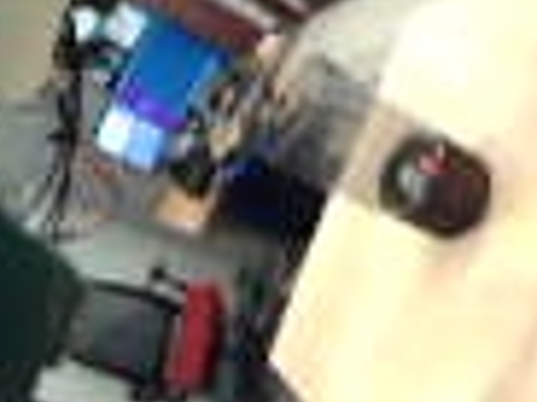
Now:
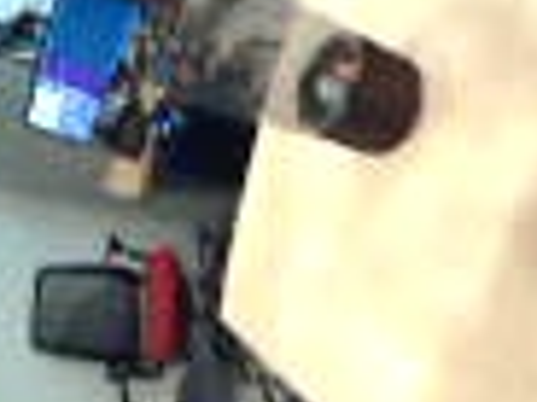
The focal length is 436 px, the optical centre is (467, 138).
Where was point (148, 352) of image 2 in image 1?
[174, 379]
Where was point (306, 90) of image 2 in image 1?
[389, 177]
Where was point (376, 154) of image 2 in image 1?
[442, 238]
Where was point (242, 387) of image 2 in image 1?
out of view
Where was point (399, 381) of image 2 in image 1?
out of view
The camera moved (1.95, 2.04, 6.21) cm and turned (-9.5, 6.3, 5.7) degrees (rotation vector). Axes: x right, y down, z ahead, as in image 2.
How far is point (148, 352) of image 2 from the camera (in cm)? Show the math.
Match in image 1: (174, 379)
Lens distortion: too large to triangulate
Estimated depth ~ 148.9 cm
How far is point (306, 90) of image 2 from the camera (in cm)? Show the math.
Match in image 1: (389, 177)
Lens distortion: too large to triangulate
Estimated depth ~ 36.8 cm
